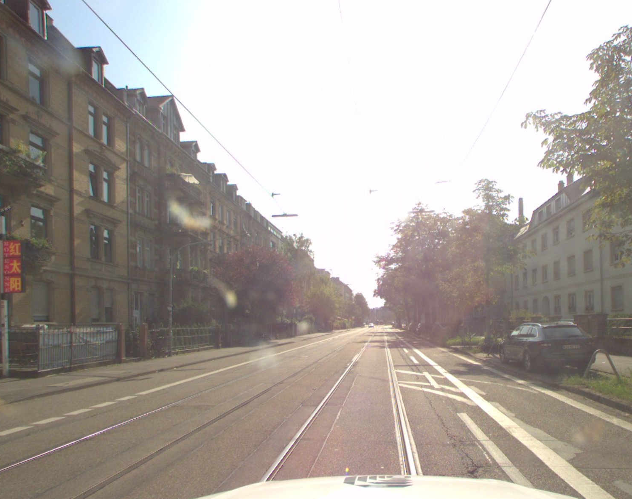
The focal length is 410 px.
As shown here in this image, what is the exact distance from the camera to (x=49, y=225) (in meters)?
23.5

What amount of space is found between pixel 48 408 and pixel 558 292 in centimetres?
3587

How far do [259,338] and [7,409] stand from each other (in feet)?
91.4

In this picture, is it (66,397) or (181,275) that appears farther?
(181,275)

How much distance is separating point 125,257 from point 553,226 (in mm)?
33922

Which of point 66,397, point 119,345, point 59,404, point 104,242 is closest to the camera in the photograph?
point 59,404

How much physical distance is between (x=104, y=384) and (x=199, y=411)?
6672 mm

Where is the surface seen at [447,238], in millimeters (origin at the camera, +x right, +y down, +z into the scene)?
(13127, -1041, 40039)

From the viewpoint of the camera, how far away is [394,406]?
7178 millimetres

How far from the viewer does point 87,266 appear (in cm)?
2543

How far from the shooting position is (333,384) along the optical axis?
33.3ft

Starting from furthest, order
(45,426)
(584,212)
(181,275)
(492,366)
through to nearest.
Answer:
(181,275) > (492,366) > (584,212) > (45,426)

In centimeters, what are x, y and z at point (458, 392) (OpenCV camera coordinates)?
(306, 301, 816)

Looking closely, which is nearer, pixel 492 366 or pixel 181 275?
pixel 492 366

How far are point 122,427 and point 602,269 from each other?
1184 inches

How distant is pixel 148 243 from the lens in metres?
32.6

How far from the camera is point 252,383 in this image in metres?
11.0

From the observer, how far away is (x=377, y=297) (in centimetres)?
7761

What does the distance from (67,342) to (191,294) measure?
18036 mm

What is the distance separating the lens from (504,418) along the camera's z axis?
5730 millimetres

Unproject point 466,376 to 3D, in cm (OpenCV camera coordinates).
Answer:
(429, 353, 1086)

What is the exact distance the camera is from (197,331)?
2596 centimetres
